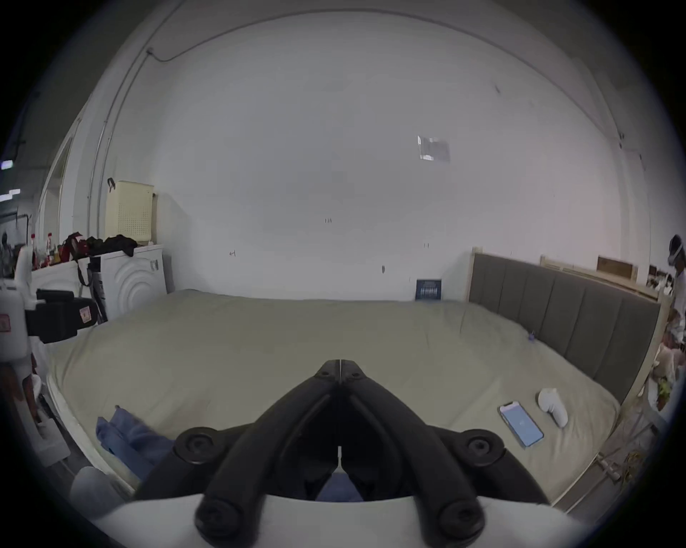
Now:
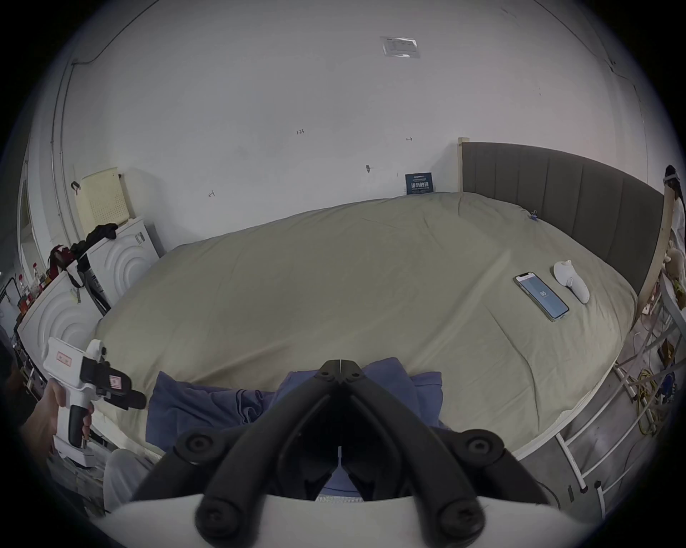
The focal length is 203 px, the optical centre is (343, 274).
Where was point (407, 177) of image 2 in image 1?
[418, 282]
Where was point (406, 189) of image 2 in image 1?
[415, 294]
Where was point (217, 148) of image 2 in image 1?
[249, 212]
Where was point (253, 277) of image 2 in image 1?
[256, 363]
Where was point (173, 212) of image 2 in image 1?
[192, 254]
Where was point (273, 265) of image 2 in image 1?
[277, 357]
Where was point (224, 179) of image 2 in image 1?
[248, 244]
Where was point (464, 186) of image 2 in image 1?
[470, 297]
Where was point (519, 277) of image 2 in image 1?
[502, 407]
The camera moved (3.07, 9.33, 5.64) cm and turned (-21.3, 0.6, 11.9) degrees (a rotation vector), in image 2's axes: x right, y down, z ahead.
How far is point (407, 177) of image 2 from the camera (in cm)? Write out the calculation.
Match in image 1: (418, 282)
Lens distortion: too large to triangulate
Depth by eye: about 109.2 cm
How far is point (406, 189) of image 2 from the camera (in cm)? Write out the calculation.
Match in image 1: (415, 294)
Lens distortion: too large to triangulate
Depth by eye: about 113.2 cm
